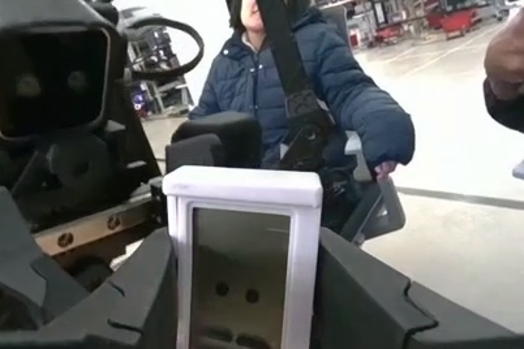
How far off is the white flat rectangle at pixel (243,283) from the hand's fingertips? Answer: My estimate: 2.0cm.
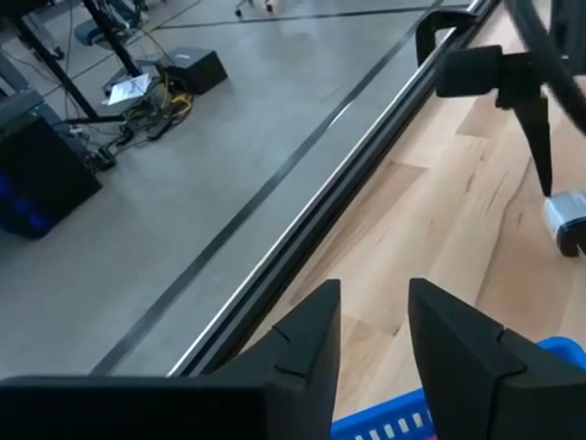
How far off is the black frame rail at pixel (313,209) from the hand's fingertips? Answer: My estimate: 22.9cm.
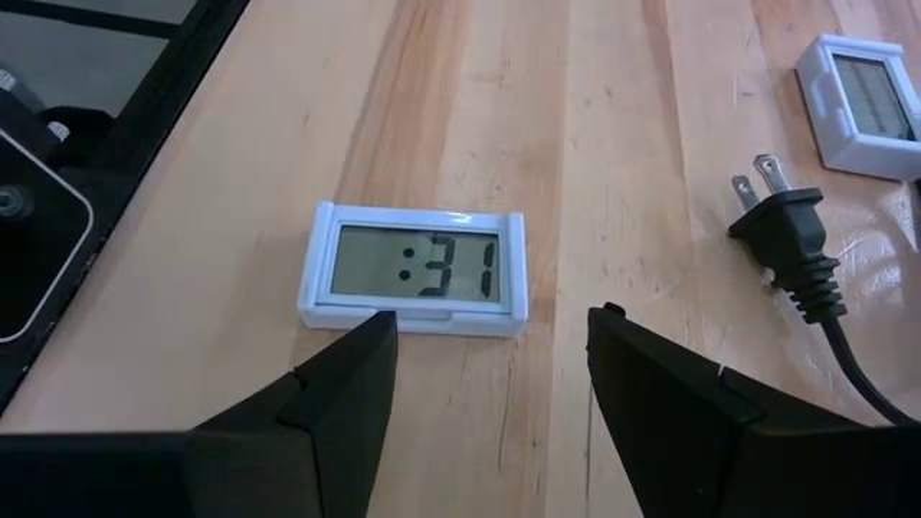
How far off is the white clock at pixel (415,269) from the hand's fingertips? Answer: My estimate: 4.0cm.
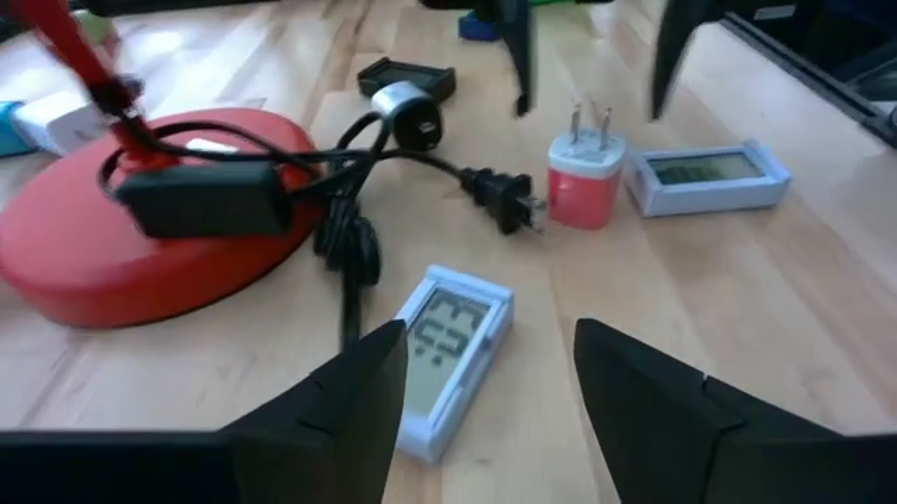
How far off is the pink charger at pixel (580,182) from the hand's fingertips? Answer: My estimate: 10.1cm.
